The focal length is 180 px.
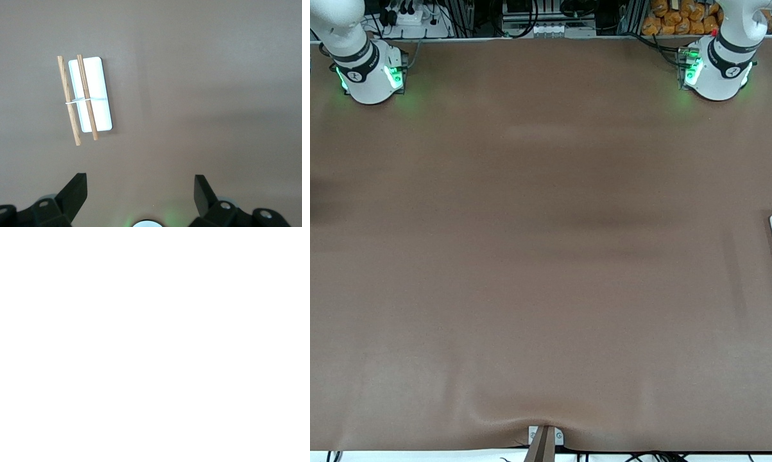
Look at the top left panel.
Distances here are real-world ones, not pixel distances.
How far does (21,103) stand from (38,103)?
5.9cm

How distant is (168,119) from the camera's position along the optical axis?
0.61 m

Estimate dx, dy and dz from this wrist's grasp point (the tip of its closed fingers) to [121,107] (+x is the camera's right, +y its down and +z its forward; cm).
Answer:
(-9.3, -8.9, 44.8)

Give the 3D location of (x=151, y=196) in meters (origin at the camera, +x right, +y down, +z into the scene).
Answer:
(-0.005, 0.306, 0.685)

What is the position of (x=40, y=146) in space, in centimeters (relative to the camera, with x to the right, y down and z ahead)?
(-40.7, 11.3, 65.8)

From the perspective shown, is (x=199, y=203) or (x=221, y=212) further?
(x=199, y=203)

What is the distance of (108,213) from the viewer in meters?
0.71

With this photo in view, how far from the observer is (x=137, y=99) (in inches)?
23.77

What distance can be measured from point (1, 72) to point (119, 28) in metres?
0.42

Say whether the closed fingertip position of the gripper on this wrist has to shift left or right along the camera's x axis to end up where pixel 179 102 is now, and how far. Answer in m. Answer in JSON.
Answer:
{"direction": "right", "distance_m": 0.097}

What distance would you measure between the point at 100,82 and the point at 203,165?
450 millimetres

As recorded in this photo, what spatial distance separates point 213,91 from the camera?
1.925ft

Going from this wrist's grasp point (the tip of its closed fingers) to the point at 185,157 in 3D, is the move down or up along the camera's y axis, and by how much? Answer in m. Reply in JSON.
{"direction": "down", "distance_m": 0.084}

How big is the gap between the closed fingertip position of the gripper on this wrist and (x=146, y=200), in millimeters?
586

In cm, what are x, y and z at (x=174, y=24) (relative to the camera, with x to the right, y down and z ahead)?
(6.7, -27.4, 54.7)

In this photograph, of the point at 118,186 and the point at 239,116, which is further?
the point at 118,186

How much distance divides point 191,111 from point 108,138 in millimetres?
298

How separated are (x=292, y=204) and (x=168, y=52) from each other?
701mm

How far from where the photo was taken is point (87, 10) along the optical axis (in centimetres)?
54.9

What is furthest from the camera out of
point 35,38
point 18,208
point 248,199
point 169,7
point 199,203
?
point 18,208

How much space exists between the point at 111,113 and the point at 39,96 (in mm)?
251

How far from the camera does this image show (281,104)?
0.59 m

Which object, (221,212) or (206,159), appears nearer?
(221,212)

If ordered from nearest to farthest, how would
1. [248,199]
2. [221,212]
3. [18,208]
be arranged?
[221,212]
[248,199]
[18,208]

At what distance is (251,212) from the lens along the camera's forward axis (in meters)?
0.68

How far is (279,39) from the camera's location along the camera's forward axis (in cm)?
54.3

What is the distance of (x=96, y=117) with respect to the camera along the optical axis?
0.62 meters
